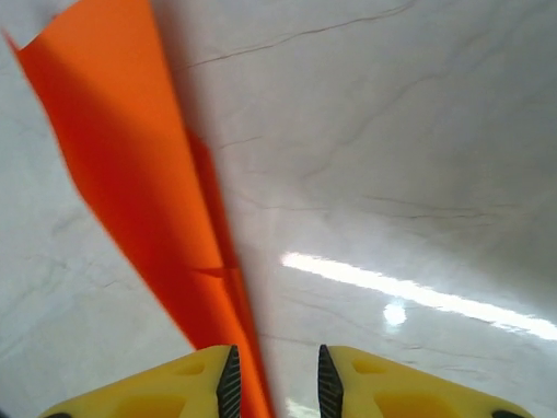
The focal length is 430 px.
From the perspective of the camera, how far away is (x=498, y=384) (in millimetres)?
120

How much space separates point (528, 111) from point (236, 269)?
104mm

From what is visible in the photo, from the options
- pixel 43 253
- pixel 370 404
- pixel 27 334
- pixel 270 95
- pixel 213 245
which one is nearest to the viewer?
pixel 370 404

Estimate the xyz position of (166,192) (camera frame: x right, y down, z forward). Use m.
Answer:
(-0.041, -0.006, 0.159)

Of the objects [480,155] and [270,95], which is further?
[270,95]

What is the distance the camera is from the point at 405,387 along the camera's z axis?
0.07 m

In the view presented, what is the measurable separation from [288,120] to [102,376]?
0.601ft

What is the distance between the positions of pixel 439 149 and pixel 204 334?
0.11 meters

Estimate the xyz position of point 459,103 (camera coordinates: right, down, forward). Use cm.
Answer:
(4.5, -2.6, 10.6)

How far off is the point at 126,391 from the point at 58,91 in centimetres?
14.1

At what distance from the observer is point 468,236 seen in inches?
4.47

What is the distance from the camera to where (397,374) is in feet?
0.24

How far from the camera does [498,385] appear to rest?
4.72 inches

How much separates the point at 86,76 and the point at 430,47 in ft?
0.40

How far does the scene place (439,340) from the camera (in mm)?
125

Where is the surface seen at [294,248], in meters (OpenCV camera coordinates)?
(0.005, 0.013, 0.144)

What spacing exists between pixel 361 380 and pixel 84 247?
174 mm

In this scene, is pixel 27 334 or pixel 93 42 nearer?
pixel 93 42

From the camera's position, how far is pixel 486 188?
0.11 metres

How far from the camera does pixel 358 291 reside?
135 millimetres

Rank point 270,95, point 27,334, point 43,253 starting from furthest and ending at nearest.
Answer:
point 27,334, point 43,253, point 270,95

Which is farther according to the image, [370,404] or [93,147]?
[93,147]

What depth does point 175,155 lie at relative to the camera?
152mm
